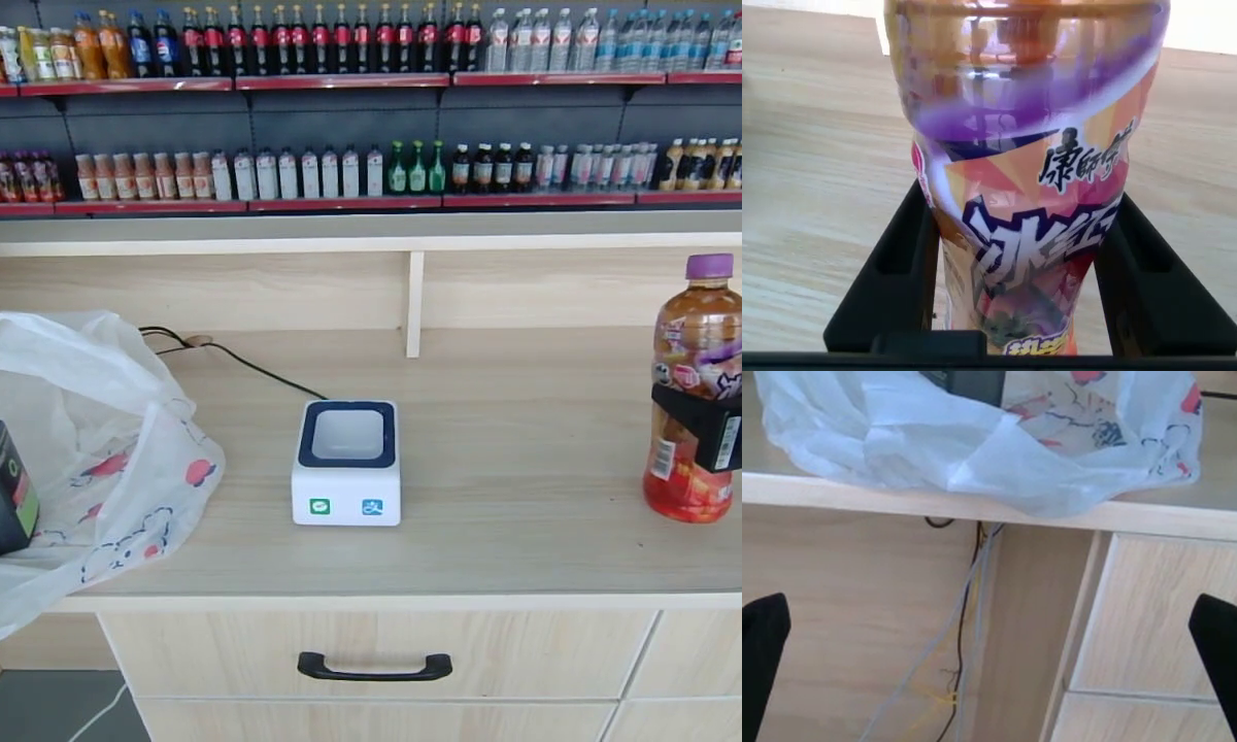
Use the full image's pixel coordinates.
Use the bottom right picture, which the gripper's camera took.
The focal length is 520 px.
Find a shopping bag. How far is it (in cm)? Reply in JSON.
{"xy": [974, 424], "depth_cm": 20.0}
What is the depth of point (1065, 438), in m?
0.346
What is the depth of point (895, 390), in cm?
20.3
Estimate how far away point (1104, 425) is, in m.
0.351
